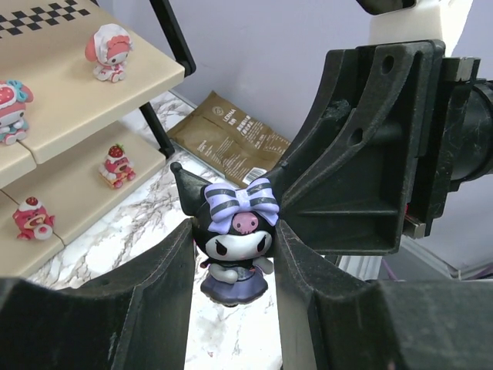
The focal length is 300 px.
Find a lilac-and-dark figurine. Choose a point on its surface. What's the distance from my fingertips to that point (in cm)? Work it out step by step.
Where the fingertips would meet: pixel (235, 226), depth ≈ 14.9 cm
Lilac-and-dark figurine: pixel (233, 221), depth ≈ 12.2 cm
Ahead = object depth − fingertip depth = 12.2 − 14.9 = -2.7 cm
Right of the fingertips ≈ 0.0 cm
Down from the fingertips ≈ -0.5 cm
Distance = √(ahead² + right² + down²) = √((-2.7)² + 0.0² + (-0.5)²) = 2.7 cm
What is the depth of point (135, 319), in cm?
6.1
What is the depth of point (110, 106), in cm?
34.4
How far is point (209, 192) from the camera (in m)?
0.122
